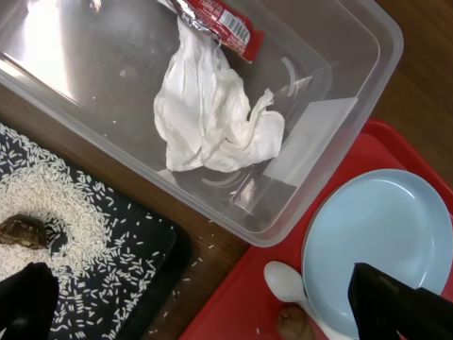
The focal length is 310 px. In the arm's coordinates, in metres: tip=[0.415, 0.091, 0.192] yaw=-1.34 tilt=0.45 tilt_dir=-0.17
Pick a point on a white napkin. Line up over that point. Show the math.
White napkin: pixel (217, 117)
Where the gripper would land: (162, 196)
Offset right in the image ≈ 0.046 m
Offset up in the image ≈ 0.073 m
Image right, in the arm's axes = (cos(yaw), sin(yaw)) = (cos(-1.34), sin(-1.34)) = (0.229, -0.973)
Image up, in the arm's axes = (-sin(yaw), cos(yaw)) = (0.973, 0.229)
Move = offset right × image right + offset up × image up = 0.046 × (0.229, -0.973) + 0.073 × (0.973, 0.229) = (0.082, -0.028) m
Target = tip + move = (0.415, 0.091) + (0.082, -0.028) = (0.497, 0.063) m
Length of the move = √(0.082² + (-0.028)²) = 0.087 m
Lined up before moving (within 0.02 m)? 0.087 ≥ 0.02, so no
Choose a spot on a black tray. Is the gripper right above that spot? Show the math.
Black tray: pixel (138, 246)
Where the gripper would land: (162, 196)
Offset right in the image ≈ -0.024 m
Offset up in the image ≈ -0.048 m
Image right, in the arm's axes = (cos(yaw), sin(yaw)) = (cos(-1.34), sin(-1.34)) = (0.229, -0.973)
Image up, in the arm's axes = (-sin(yaw), cos(yaw)) = (0.973, 0.229)
Move = offset right × image right + offset up × image up = -0.024 × (0.229, -0.973) + (-0.048) × (0.973, 0.229) = (-0.052, 0.012) m
Target = tip + move = (0.415, 0.091) + (-0.052, 0.012) = (0.363, 0.103) m
Length of the move = √((-0.052)² + 0.012²) = 0.053 m
Lined up (within 0.02 m)? 0.053 ≥ 0.02, so no
